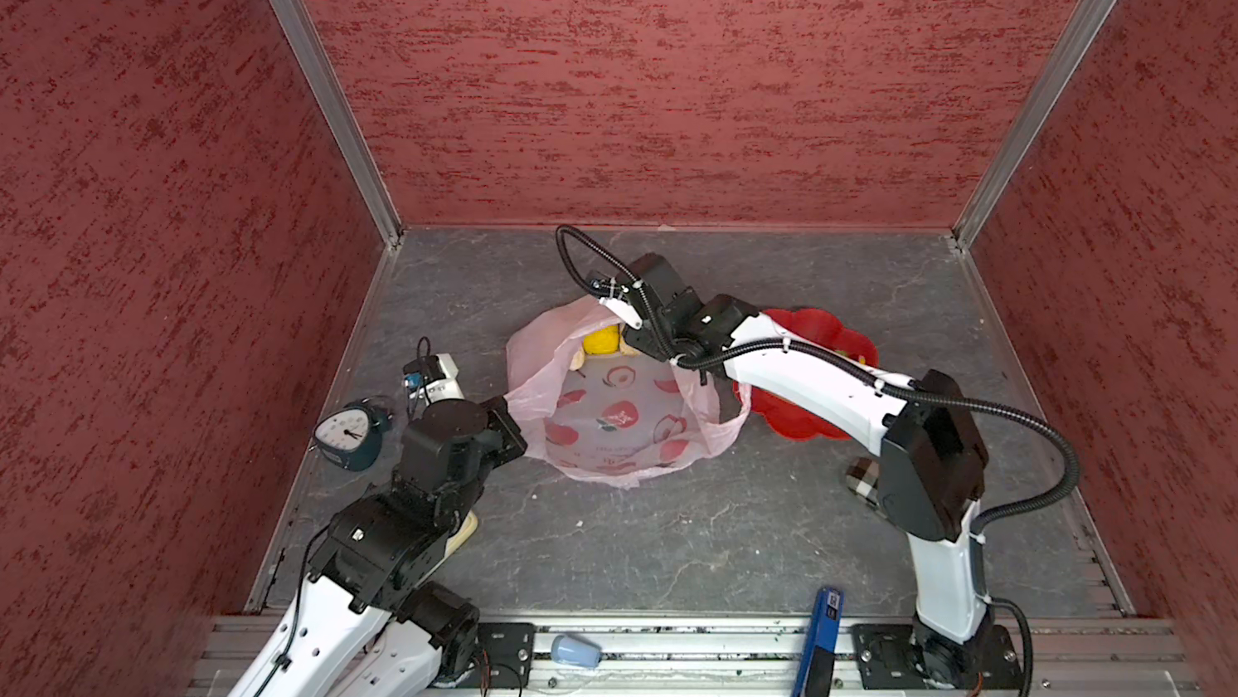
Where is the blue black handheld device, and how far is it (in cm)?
(830, 601), 76.7 cm
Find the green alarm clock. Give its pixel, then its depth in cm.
(344, 433), 89.7 cm
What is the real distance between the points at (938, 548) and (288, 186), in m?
0.994
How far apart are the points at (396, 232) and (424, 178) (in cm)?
15.9
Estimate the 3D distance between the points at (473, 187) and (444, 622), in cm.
79.7
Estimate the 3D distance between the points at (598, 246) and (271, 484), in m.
0.659
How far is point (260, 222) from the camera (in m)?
0.858
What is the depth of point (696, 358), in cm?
63.0
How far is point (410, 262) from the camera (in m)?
1.185
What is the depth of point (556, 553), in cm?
83.8
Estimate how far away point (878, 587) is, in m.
0.816
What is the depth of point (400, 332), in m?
1.076
